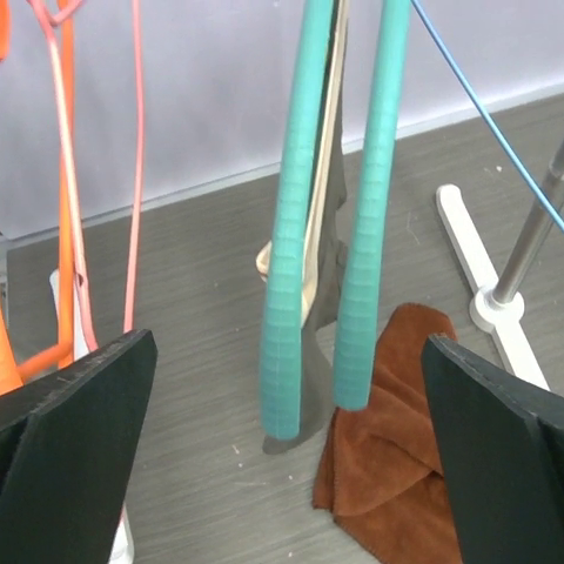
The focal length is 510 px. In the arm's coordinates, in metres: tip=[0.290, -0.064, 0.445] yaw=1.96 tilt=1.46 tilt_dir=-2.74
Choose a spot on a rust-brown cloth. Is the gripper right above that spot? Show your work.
Rust-brown cloth: pixel (378, 482)
Going straight down, the gripper lands at: (295, 409)
Offset right in the image ≈ 0.063 m
Offset up in the image ≈ 0.048 m (measured parallel to the ground, though from here the point appears below the landing spot)
Image right, in the arm's axes = (cos(yaw), sin(yaw)) = (cos(1.96), sin(1.96)) = (-0.379, 0.925)
Image up, in the arm's axes = (-sin(yaw), cos(yaw)) = (-0.925, -0.379)
Move = offset right × image right + offset up × image up = 0.063 × (-0.379, 0.925) + 0.048 × (-0.925, -0.379) = (-0.068, 0.040) m
Goal = tip + move = (0.290, -0.064) + (-0.068, 0.040) = (0.222, -0.024) m
Length of the move = √((-0.068)² + 0.040²) = 0.079 m
Lined up (within 0.02 m)? 0.079 ≥ 0.02, so no
